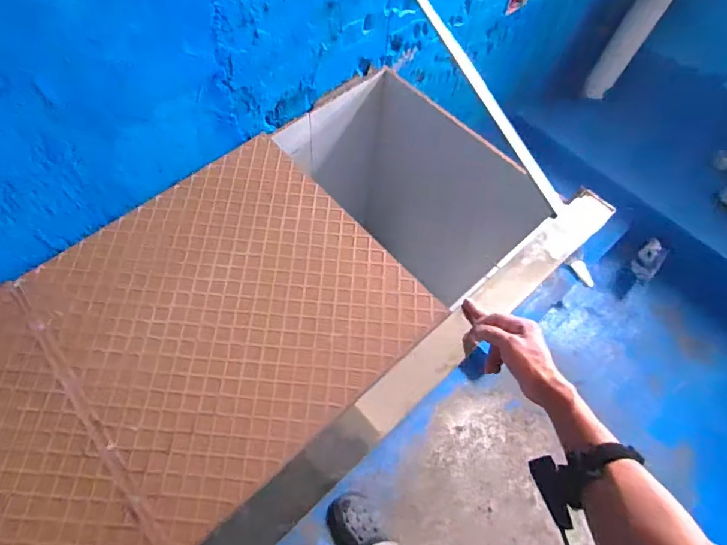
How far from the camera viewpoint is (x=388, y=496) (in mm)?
1329

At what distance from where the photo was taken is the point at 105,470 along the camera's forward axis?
1.891 feet

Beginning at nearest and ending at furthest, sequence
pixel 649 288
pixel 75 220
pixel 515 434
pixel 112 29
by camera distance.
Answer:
1. pixel 112 29
2. pixel 75 220
3. pixel 515 434
4. pixel 649 288

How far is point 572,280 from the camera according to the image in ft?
5.429

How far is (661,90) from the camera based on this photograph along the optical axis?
1.885 m

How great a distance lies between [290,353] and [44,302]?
15.71 inches

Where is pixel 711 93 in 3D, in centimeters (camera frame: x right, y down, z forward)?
(142.4, -74.4, 183.7)

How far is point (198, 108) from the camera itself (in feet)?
2.303

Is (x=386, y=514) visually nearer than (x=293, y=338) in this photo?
No

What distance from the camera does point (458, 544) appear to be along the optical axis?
1331mm

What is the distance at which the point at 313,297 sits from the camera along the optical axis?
704 millimetres

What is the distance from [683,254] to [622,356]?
47.1 centimetres

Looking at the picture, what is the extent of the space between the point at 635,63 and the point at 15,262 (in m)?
2.324

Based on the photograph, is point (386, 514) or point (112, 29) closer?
point (112, 29)

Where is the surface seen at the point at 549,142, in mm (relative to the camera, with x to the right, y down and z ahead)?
(851, -605, 2028)

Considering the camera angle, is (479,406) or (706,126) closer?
(479,406)

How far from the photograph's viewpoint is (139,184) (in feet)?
2.377

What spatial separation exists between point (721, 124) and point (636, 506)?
2000 mm

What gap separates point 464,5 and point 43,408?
1172 millimetres

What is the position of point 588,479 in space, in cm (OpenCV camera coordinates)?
(23.4, 21.6, 48.8)

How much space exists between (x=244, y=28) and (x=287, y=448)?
2.084 feet

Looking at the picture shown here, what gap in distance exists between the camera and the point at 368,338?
0.681 metres

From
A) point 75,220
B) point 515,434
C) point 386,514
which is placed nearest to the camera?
point 75,220
